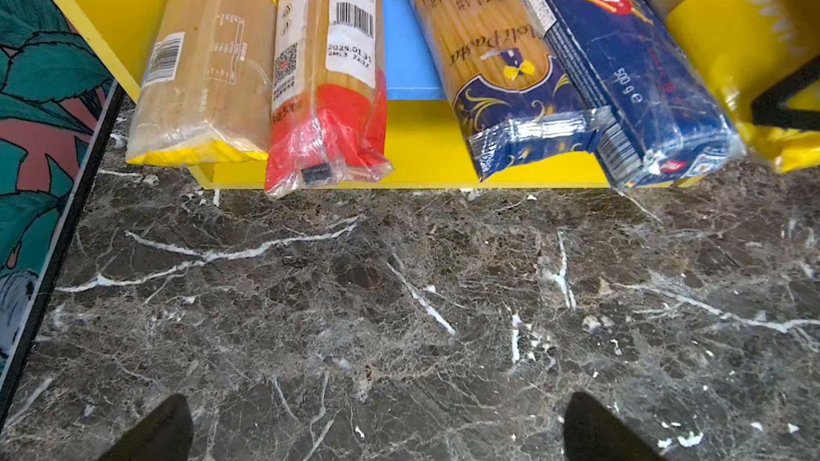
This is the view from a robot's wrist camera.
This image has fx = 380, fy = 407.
**Distance from the end of the fingers to the yellow-ended pack at pixel column 206, row 44, please. Roughly is fine. Reply in plain English.**
Measured from the fingertips, the yellow-ended pack at pixel column 206, row 44 is 229 millimeters away.

**Find the left/right offset of the red-ended pack at pixel column 328, row 44 relative to the tips of the gripper. Roughly is fine. Reply in plain English.**
To be in line with the red-ended pack at pixel column 328, row 44, the fingertips should slide 26 millimeters to the left.

**Say whether the arm needs to shift left or right to align with the dark-blue-ended bag at pixel column 489, row 44. Reply in plain English.**
Aligning the TCP with the dark-blue-ended bag at pixel column 489, row 44 requires a shift to the right.

**What is the projected distance from the fingertips to the dark-blue-ended bag at pixel column 489, row 44 along the approach direction? Roughly is fine. Reply in plain English.**
The dark-blue-ended bag at pixel column 489, row 44 lies ahead of the gripper tips, along the gripper axis, by 193 millimeters.

**In image space from the wrist cam, does the gripper go up or down toward the dark-blue-ended bag at pixel column 489, row 44? Reply in plain English.**
In the wrist camera frame, the gripper points at the dark-blue-ended bag at pixel column 489, row 44 by going up.

